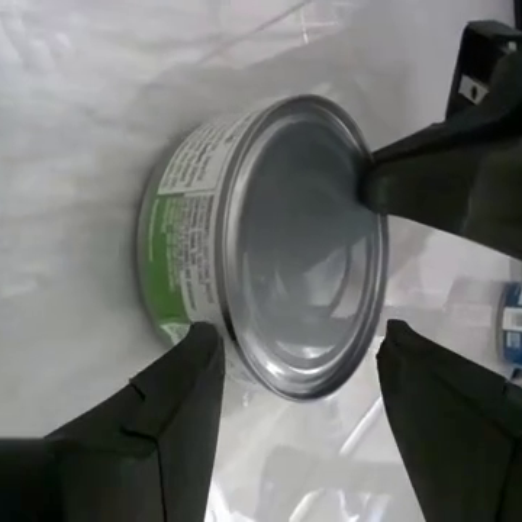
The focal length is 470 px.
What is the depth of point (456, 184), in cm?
14.7
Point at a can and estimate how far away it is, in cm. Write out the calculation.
Position in the image: (263, 241)
Opposite edges: (263, 105), (263, 384)
Apparent size = 384 - 105 = 279 px
Physical size ≈ 6.9 cm
Distance from the camera = focal length · physical size / apparent size = 470 · 6.9 / 279 = 11.6 cm
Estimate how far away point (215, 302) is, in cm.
10.7
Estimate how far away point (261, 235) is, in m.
0.118
